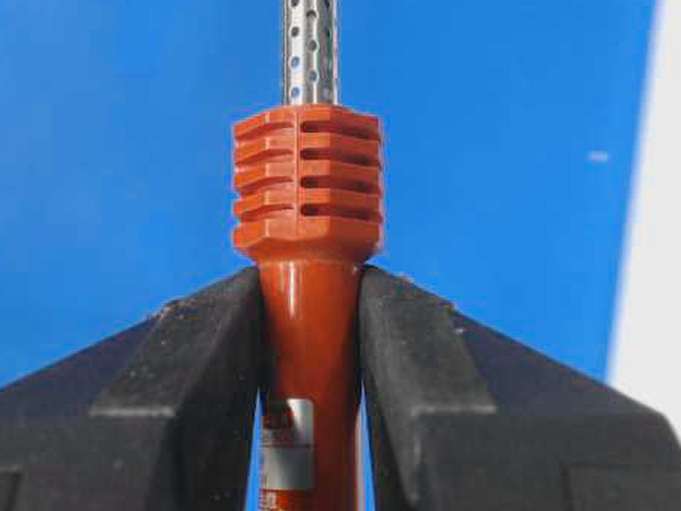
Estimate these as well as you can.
- Distance of point x=472, y=52 from the lens?
a: 7.7 cm
b: 34.1 cm
c: 16.1 cm
d: 71.8 cm
- b
- Estimate, in the real 3D scene, the distance from point x=496, y=279 to point x=357, y=246.
a: 5.3 cm
b: 7.9 cm
c: 11.9 cm
d: 17.8 cm
- d
- How far back from the lens is point x=357, y=246?
a: 15.2 cm
b: 31.2 cm
c: 7.4 cm
d: 3.6 cm
- a
- which is deeper point x=36, y=235 or point x=294, y=3
a: point x=36, y=235
b: point x=294, y=3
- a
- Estimate the camera's range to point x=496, y=279.
a: 32.3 cm
b: 53.0 cm
c: 142.6 cm
d: 86.9 cm
- a
- What distance separates point x=636, y=257 from the camera?
a: 19.7 cm
b: 32.2 cm
- b
- Give me the depth of point x=264, y=336.
a: 9.8 cm
b: 15.3 cm
- b
